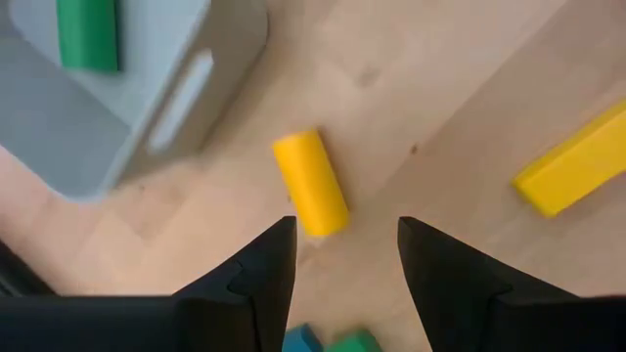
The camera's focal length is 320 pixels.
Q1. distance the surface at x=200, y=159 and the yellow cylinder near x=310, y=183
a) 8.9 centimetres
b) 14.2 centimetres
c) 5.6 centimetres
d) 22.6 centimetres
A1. a

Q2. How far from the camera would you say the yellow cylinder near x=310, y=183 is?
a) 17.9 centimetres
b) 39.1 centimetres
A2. a

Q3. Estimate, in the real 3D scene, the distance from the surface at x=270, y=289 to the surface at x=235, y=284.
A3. 1.3 centimetres

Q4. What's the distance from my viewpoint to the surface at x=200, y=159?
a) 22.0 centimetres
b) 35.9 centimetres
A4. a

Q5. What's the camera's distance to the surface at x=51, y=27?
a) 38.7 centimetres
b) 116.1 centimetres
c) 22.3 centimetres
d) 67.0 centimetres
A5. c

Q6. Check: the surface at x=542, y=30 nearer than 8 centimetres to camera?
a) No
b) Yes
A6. a

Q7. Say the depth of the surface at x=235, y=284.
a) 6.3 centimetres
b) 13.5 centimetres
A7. a

